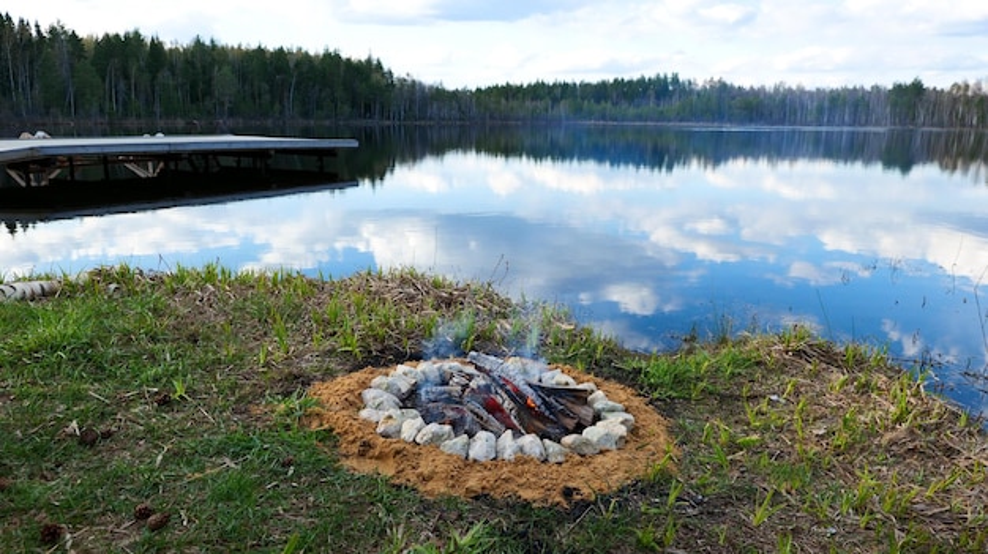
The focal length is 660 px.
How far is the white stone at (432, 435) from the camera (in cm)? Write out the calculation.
Endpoints: (415, 437), (453, 436)
True size ≈ 21.7 cm
Size in the image = sqrt((453 - 415)^2 + (437 - 436)^2) = 38 px
Distance = focal length * true size / size in the image = 660 * 21.7 / 38 = 376.9 cm
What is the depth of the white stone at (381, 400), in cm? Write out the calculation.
Endpoints: (361, 395), (401, 405)
True size ≈ 26.5 cm
Size in the image = sqrt((401 - 361)^2 + (405 - 395)^2) = 41 px
Distance = focal length * true size / size in the image = 660 * 26.5 / 41 = 426.6 cm
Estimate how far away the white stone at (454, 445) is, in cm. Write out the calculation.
Endpoints: (439, 446), (469, 446)
True size ≈ 16.7 cm
Size in the image = 469 - 439 = 30 px
Distance = focal length * true size / size in the image = 660 * 16.7 / 30 = 367.4 cm
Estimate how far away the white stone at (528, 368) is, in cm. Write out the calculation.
Endpoints: (505, 360), (549, 371)
True size ≈ 33.3 cm
Size in the image = sqrt((549 - 505)^2 + (371 - 360)^2) = 45 px
Distance = focal length * true size / size in the image = 660 * 33.3 / 45 = 488.4 cm
